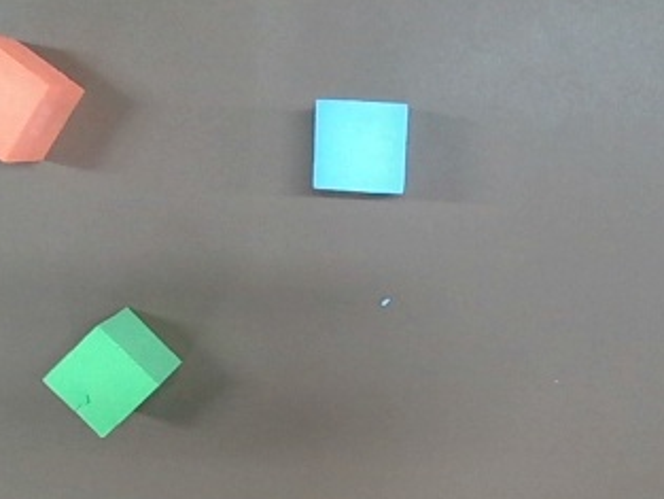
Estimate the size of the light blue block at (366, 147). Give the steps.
Real span ~ 6.0 cm
Endpoints: (314, 145), (405, 149)
Span in pixels = sqrt((405 - 314)**2 + (149 - 145)**2) = 91 px
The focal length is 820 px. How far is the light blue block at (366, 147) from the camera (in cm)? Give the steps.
Distance from the camera = focal length * real span / span in pixels = 820 * 6.0 / 91 = 54.1 cm
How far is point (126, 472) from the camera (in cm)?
65.9
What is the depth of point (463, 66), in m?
0.58
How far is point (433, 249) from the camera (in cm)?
61.5
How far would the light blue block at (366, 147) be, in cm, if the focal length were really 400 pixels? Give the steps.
Distance from the camera = focal length * real span / span in pixels = 400 * 6.0 / 91 = 26.4 cm
